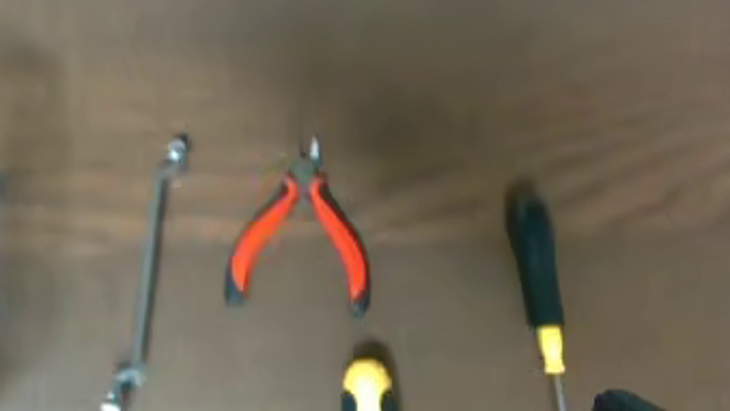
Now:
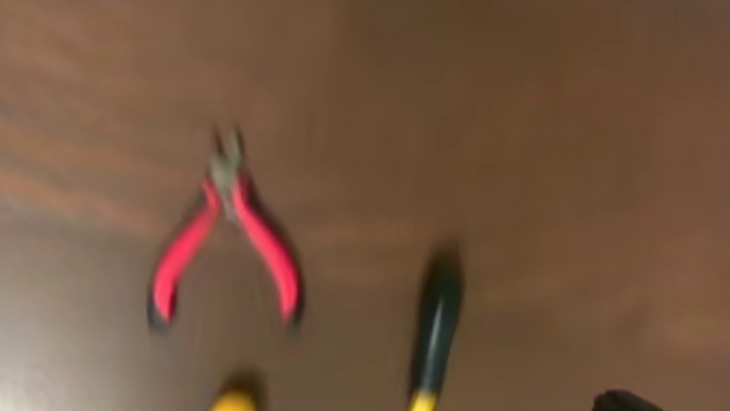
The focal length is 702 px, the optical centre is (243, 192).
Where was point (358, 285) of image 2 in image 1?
[446, 239]
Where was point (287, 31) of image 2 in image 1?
[317, 48]
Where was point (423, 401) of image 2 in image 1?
[545, 327]
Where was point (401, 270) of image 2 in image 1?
[482, 216]
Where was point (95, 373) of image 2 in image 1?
[225, 374]
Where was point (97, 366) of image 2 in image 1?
[226, 367]
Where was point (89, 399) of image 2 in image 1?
[225, 400]
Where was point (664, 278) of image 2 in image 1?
out of view
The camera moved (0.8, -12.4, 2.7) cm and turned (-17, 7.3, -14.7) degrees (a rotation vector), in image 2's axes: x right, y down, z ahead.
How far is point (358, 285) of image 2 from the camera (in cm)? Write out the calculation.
Match in image 1: (446, 239)
Lens distortion: small
Corrected for the turn = (446, 239) rotated by (17, -7.3, 14.7) degrees = (363, 70)
Parallax in y = 70 - 285 = -215 px
Pixels from centre = 70 - 192 = -122 px
Depth = (focal length * move down - pixels from centre * move ahead) / parallax = (702 * (-12.4) - (-122) * 2.7) / (-215) = (-8704.8 - (-329.4)) / (-215) = -8375.4 / (-215) = 39.0 cm
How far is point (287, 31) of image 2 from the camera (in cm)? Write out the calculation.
Match in image 1: (317, 48)
Lens distortion: small
Corrected for the turn = (317, 48) rotated by (17, -7.3, 14.7) degrees = (297, -170)
Parallax in y = -170 - 31 = -201 px
Pixels from centre = -170 - 192 = -362 px
Depth = (focal length * move down - pixels from centre * move ahead) / parallax = (702 * (-12.4) - (-362) * 2.7) / (-201) = (-8704.8 - (-977.4)) / (-201) = -7727.4 / (-201) = 38.4 cm
